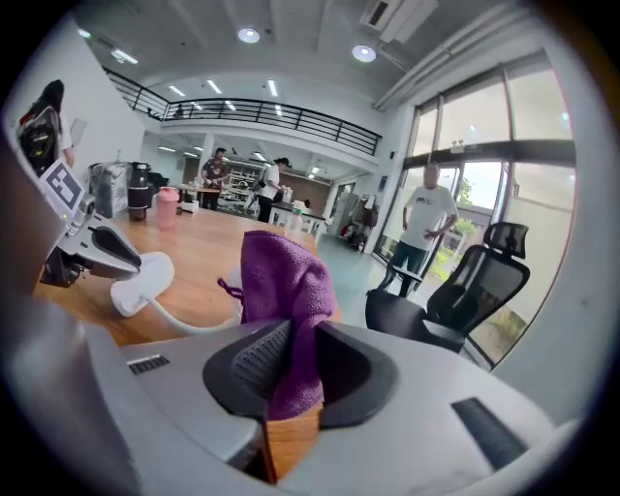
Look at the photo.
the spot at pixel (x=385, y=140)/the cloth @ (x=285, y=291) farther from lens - the spot at pixel (x=385, y=140)
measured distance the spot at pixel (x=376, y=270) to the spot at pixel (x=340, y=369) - 3.12 m
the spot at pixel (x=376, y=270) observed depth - 2.81 m
